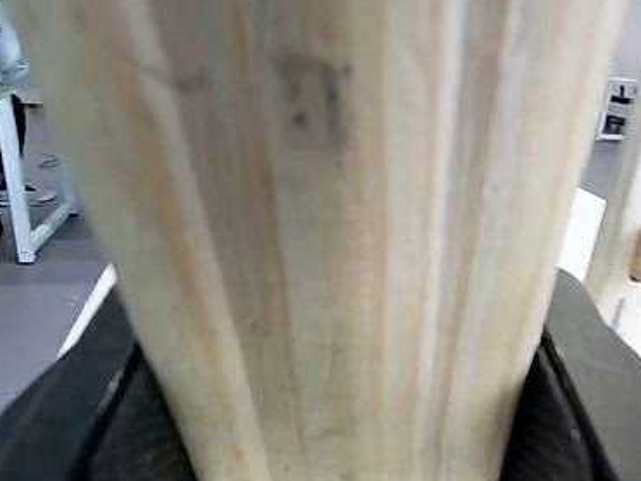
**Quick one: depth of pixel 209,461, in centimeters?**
6.9 cm

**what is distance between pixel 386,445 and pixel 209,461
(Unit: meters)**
0.023 m

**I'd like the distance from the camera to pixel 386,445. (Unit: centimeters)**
6.3 cm

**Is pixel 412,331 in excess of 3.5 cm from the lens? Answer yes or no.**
Yes

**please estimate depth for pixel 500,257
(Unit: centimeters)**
5.2 cm

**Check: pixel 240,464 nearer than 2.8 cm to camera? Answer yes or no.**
No

